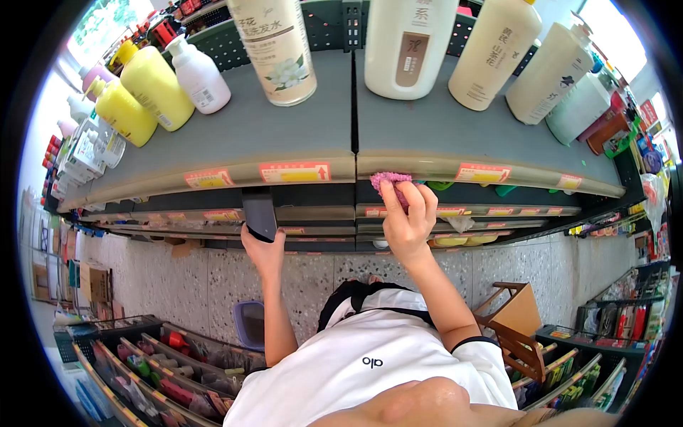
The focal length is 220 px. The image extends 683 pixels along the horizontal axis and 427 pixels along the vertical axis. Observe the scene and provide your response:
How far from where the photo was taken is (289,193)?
51.4 centimetres

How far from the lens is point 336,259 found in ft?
4.769

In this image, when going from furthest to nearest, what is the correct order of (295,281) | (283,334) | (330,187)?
(295,281) > (330,187) > (283,334)

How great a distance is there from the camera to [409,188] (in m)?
0.263

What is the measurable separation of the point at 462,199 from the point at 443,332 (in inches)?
12.55

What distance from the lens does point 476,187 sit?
50.7 cm

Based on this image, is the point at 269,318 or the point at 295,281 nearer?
the point at 269,318

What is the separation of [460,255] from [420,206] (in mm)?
1440

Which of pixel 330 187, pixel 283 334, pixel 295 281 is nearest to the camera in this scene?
pixel 283 334

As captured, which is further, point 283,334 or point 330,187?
point 330,187

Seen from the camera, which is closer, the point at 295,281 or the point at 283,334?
the point at 283,334

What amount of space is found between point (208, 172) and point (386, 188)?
25.9cm

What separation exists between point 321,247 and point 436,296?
3.208 ft

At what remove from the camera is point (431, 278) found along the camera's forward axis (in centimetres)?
33.7

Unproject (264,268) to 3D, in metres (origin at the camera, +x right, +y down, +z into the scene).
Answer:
(-0.179, 0.105, 0.415)

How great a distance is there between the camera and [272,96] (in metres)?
0.275

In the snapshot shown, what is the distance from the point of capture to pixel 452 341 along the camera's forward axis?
13.45 inches

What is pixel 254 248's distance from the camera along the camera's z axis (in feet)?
1.374

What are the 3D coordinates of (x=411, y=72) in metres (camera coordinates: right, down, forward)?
(0.076, -0.183, 0.226)

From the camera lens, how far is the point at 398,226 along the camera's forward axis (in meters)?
0.277

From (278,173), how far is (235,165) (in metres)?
0.068

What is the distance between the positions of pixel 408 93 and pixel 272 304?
1.484 feet

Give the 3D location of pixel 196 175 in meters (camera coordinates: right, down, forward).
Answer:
(-0.239, -0.063, 0.270)
